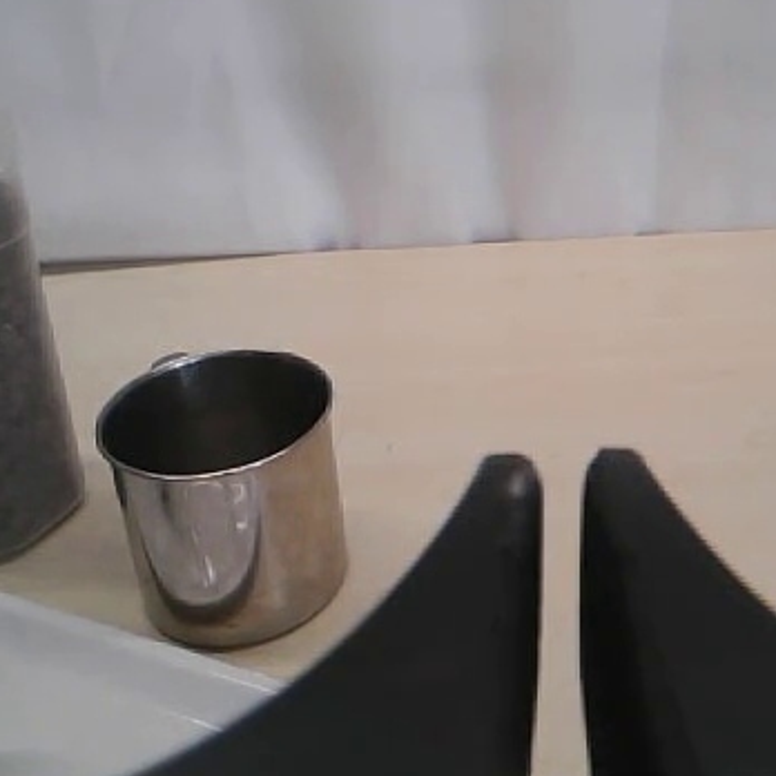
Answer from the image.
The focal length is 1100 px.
The photo shows the table mug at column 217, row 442, relative to the tray at column 76, row 703, on the right.
In image terms, the vertical direction the table mug must move to reach the tray at column 76, row 703 is down.
